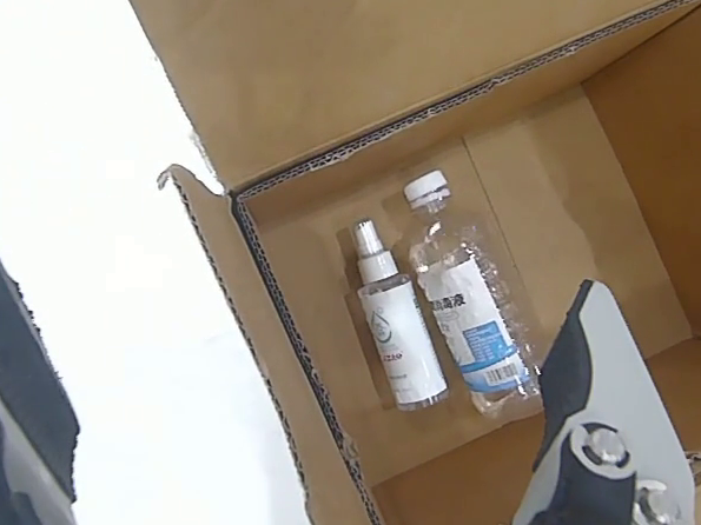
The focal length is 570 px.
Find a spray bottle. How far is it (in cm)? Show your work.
Location: (397, 338)
Edges: (361, 221), (425, 404)
Size in the image = sqrt((425 - 361)^2 + (404 - 221)^2) = 194 px
Actual size ≈ 14.0 cm
Distance = focal length * actual size / size in the image = 570 * 14.0 / 194 = 41.1 cm
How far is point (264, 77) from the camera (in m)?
0.239
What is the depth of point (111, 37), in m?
0.436
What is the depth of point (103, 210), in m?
0.434
